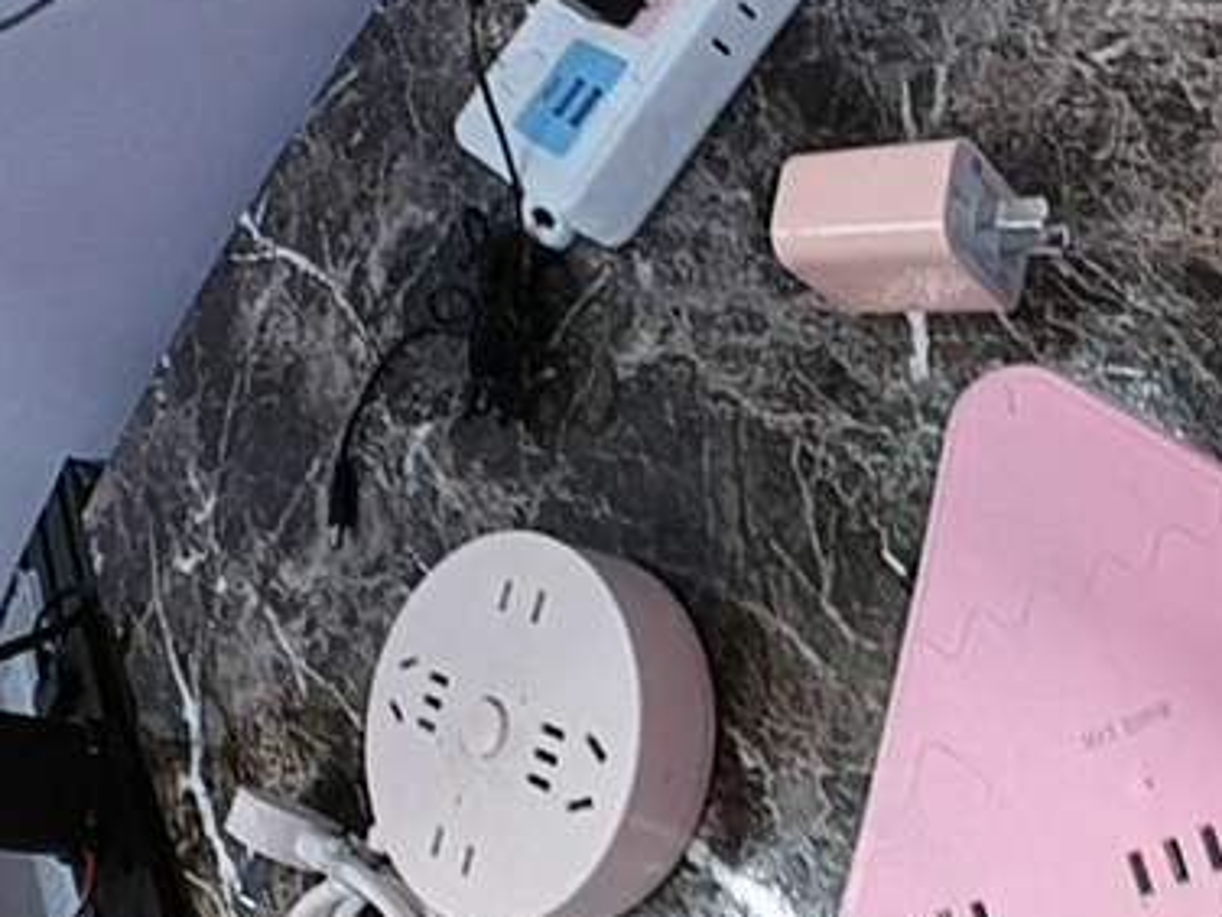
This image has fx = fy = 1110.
Query: For a viewer looking at a mirror reflection of this photo, which item sits on the right-hand side, the pink plug at (x=898, y=229) or the long white power strip at (x=609, y=108)?
Result: The long white power strip
Query: Scanning the image column by column from left to right, which do you reach first, the pink adapter at (x=1187, y=743) or the pink plug at (x=898, y=229)?
Result: The pink plug
Query: Packing a shelf left to right in the order shown in the photo, does the long white power strip at (x=609, y=108) go in before or after the pink adapter at (x=1187, y=743)?
Result: Before
